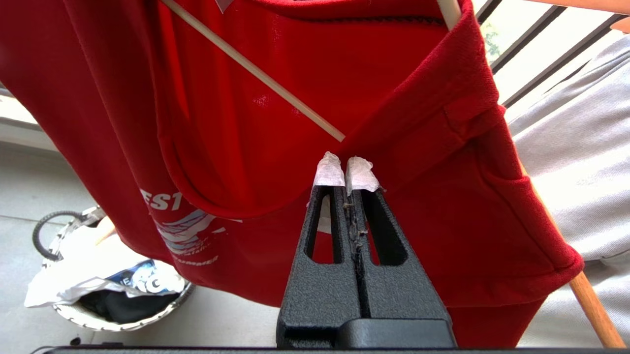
please estimate depth for pixel <376, 124>
Measure in mm. Roughly is fine. Just the number.
134
Say whether pixel <386, 137> is located less than 100 millimeters from the camera that shot this.
no
Straight-line distance, pixel <386, 137> to pixel <376, 124>? Measure in mm. Roughly is fine. Just the number.
9
